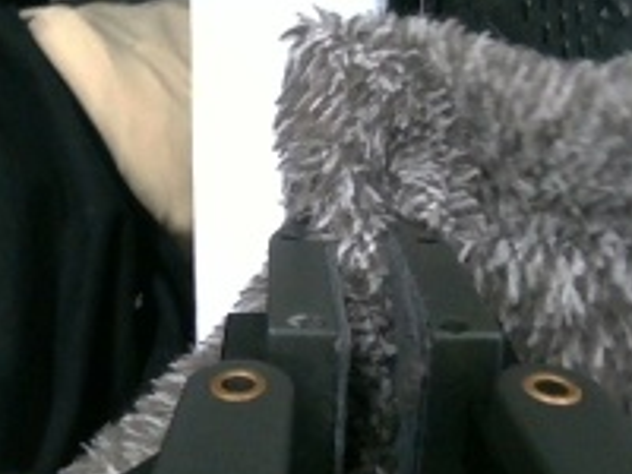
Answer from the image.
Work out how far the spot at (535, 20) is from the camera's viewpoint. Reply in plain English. Depth: 0.177 m.
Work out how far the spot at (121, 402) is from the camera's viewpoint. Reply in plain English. Depth: 0.250 m.
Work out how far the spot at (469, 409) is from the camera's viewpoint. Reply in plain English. Depth: 0.078 m.
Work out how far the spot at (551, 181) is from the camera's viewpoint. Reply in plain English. Depth: 0.130 m.
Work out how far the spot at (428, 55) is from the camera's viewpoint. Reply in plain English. Depth: 0.141 m.
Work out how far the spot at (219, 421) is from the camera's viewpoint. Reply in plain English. Depth: 0.066 m.
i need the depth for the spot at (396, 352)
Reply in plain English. The camera is 0.093 m from the spot at (396, 352).
